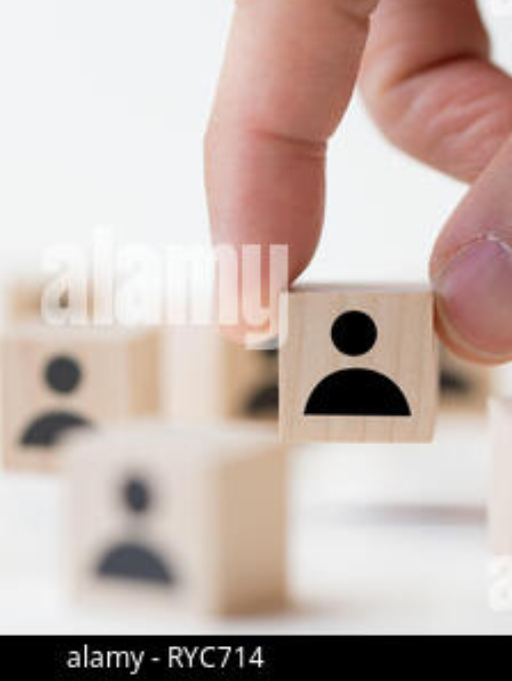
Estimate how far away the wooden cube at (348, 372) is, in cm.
34.3
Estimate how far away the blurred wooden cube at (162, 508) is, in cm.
39.2
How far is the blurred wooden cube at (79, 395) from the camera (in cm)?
46.9
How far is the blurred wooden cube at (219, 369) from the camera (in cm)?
51.7
